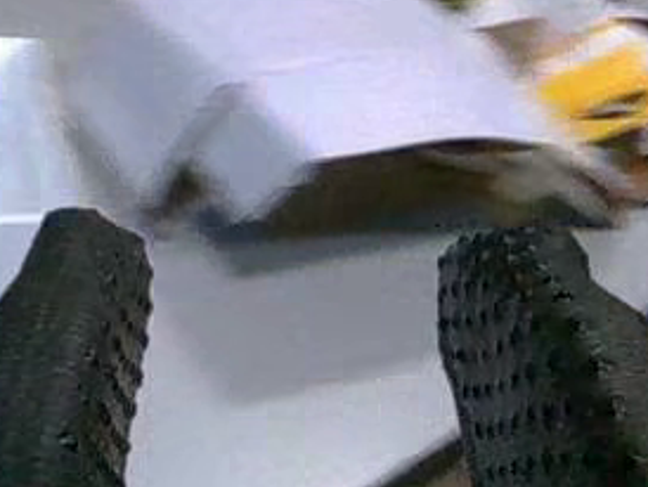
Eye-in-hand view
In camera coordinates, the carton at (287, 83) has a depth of twelve inches.
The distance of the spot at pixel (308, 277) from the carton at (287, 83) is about three inches.
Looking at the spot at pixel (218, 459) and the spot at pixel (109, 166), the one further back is the spot at pixel (109, 166).
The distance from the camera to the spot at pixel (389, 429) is eleven inches.
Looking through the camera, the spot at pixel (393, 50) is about thirteen inches away.
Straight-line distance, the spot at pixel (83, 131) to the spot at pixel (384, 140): six inches.
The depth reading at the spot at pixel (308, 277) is thirteen inches.
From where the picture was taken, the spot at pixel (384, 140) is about eleven inches away.
